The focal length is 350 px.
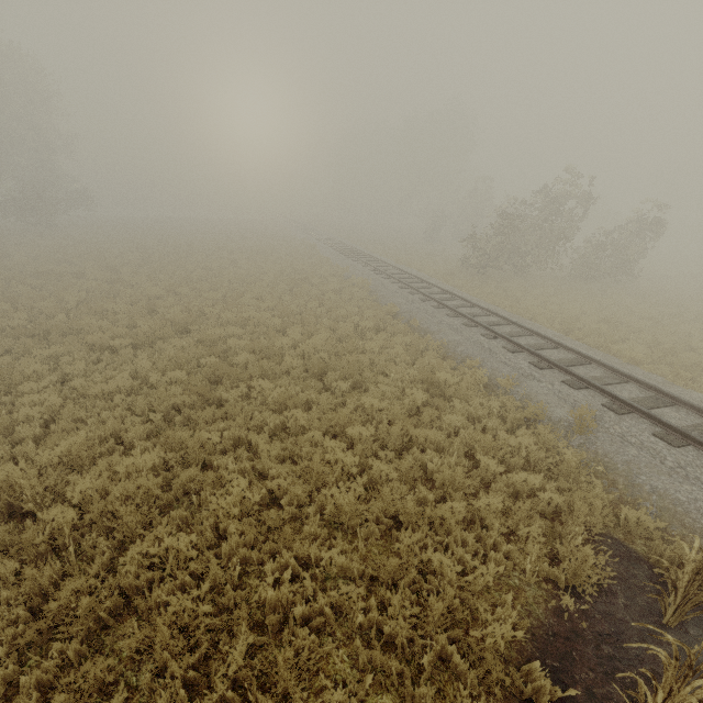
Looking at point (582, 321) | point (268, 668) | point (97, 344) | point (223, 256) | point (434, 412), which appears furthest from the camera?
point (223, 256)

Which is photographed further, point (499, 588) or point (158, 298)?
point (158, 298)

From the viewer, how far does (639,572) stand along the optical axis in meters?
5.49

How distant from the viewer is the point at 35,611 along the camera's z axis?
14.9 ft

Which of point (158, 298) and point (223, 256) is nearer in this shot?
point (158, 298)

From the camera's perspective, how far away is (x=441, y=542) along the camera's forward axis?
566cm

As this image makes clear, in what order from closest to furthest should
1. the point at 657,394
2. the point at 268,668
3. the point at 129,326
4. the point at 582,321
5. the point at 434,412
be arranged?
the point at 268,668 → the point at 434,412 → the point at 657,394 → the point at 129,326 → the point at 582,321

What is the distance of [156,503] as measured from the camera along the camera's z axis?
595 cm

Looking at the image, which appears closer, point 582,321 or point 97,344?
point 97,344

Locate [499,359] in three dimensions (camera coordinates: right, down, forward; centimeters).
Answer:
(477, 27, 1136)

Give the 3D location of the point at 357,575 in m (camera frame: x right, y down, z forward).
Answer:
(0.09, 3.29, 5.18)

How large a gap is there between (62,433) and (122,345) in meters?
4.37

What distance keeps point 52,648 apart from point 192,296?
1464cm

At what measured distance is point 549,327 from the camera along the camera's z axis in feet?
49.2

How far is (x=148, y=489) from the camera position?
243 inches

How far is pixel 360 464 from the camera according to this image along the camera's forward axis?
7191mm

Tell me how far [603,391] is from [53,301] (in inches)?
776

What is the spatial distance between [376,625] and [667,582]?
4574 millimetres

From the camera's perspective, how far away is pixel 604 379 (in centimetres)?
998
